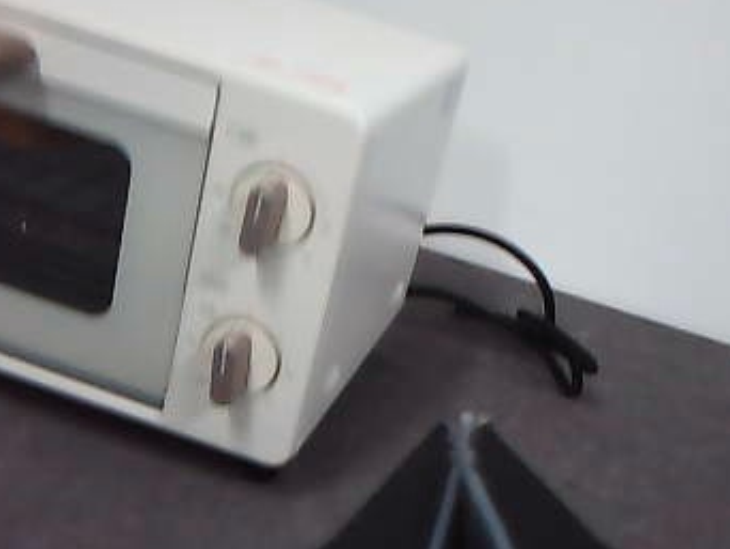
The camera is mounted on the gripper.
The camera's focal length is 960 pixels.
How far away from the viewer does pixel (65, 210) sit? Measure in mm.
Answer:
In camera coordinates, pixel (65, 210) has a depth of 442 mm.
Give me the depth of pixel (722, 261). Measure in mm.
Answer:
Along the camera's viewing axis, pixel (722, 261) is 765 mm out.
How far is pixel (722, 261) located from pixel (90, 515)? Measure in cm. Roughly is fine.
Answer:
distance from pixel (722, 261) to pixel (90, 515) is roughly 54 cm
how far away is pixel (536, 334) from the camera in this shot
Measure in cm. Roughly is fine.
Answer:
Pixel (536, 334) appears at a camera distance of 67 cm.
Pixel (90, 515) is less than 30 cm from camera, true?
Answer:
nope
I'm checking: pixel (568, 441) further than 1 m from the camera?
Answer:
nope
